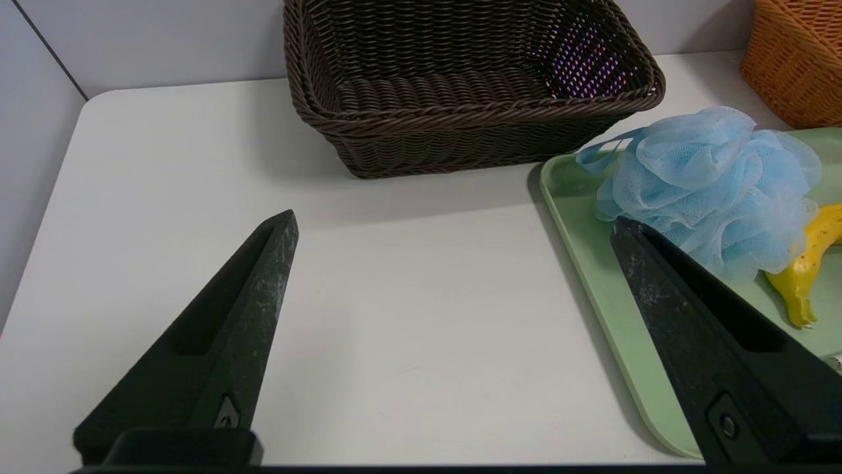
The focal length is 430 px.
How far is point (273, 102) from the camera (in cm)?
44.6
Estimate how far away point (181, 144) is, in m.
0.406
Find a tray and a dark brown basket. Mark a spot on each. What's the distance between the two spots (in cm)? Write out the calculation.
Tray: at (568, 185), depth ≈ 39.8 cm
Dark brown basket: at (443, 86), depth ≈ 45.7 cm
Difference across the image ≈ 16.2 cm
Depth difference = 45.7 − 39.8 = 5.9 cm
Distance = √(difference across the image² + depth difference²) = √(16.2² + 5.9²) = 17.2 cm
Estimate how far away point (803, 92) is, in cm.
44.4
